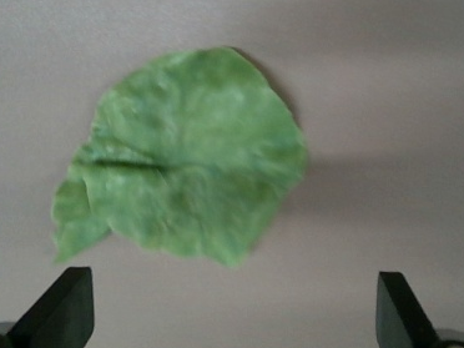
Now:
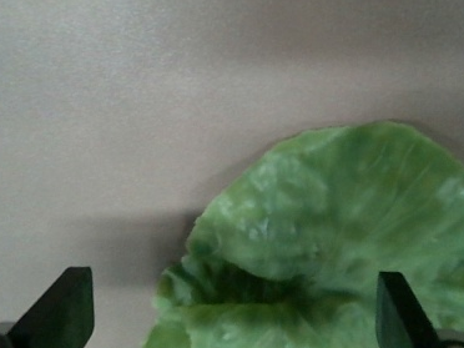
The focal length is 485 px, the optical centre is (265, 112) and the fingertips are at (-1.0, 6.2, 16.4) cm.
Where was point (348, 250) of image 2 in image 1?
[192, 131]
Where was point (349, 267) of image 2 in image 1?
[194, 144]
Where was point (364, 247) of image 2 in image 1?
[202, 130]
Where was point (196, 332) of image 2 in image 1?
[90, 182]
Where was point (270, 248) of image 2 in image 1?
[141, 129]
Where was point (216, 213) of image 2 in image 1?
[107, 104]
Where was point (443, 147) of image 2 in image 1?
[252, 64]
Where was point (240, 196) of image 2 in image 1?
[122, 92]
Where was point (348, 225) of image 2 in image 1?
[192, 114]
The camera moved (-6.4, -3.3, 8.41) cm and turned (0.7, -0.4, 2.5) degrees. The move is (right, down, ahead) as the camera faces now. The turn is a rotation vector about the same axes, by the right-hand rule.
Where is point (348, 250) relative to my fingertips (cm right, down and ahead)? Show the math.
Match in image 1: (192, 131)
Lens distortion: small
Corrected for the turn = (192, 131) rotated by (-0.7, 0.4, -2.5) degrees = (196, 140)
Shift in x = 196 - 348 = -152 px
Pixels from centre = 196 - 265 = -69 px
Depth = (focal length × move right - pixels from centre × move ahead) / shift = (485 × (-6.4) - (-69) × 8.41) / (-152) = (-3104 - (-580.29)) / (-152) = -2523.71 / (-152) = 16.6 cm
Right of the camera = (x - centre x) × depth / focal length = (348 - 265) × 16.6 / 485 = 2.8 cm
Down from the camera = (y - centre y) × depth / focal length = (250 - 112) × 16.6 / 485 = 4.7 cm
Offset = (right, down, depth) - fingertips = (2.8, 4.7, 16.6) - (-1.0, 6.2, 16.4) = (3.8, -1.5, 0.2) cm
Between the fingers? maybe
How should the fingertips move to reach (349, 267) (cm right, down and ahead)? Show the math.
Match in image 1: (194, 144)
Lens distortion: small
Corrected for the turn = (194, 144) rotated by (-0.7, 0.4, -2.5) degrees = (199, 153)
Shift in x = 199 - 349 = -150 px
Pixels from centre = 199 - 265 = -66 px
Depth = (focal length × move right - pixels from centre × move ahead) / shift = (485 × (-6.4) - (-66) × 8.41) / (-150) = (-3104 - (-555.06)) / (-150) = -2548.94 / (-150) = 17.0 cm
Right of the camera = (x - centre x) × depth / focal length = (349 - 265) × 17.0 / 485 = 2.9 cm
Down from the camera = (y - centre y) × depth / focal length = (267 - 112) × 17.0 / 485 = 5.4 cm
Offset = (right, down, depth) - fingertips = (2.9, 5.4, 17.0) - (-1.0, 6.2, 16.4) = (3.9, -0.8, 0.6) cm
Between the fingers? maybe
